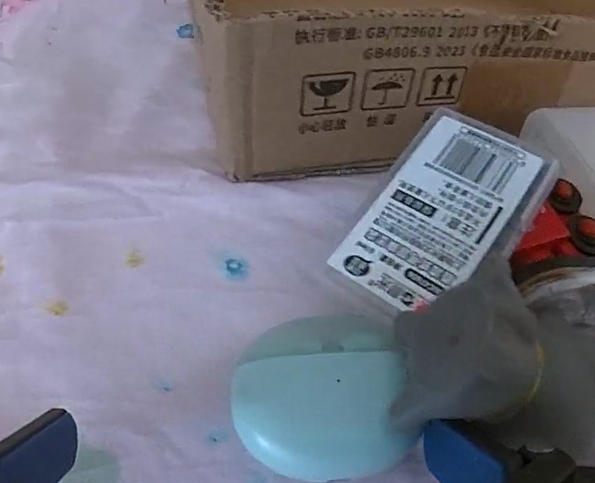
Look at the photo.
| the barcoded flat box at (446, 216) distance to camera (m) | 0.178 |
| the barcoded flat box at (446, 216) / the grey toy at (468, 365) distance (m) | 0.068 |
| distance from camera to the pale blue oval case at (318, 401) (m) | 0.140 |
| est. distance the pale blue oval case at (318, 401) to the empty cardboard box at (436, 93) (m) | 0.131 |
| camera depth of the grey toy at (468, 365) (m) | 0.123 |
| the point at (32, 367) camera depth (m) | 0.158 |
| the empty cardboard box at (436, 93) distance from lens (m) | 0.204 |
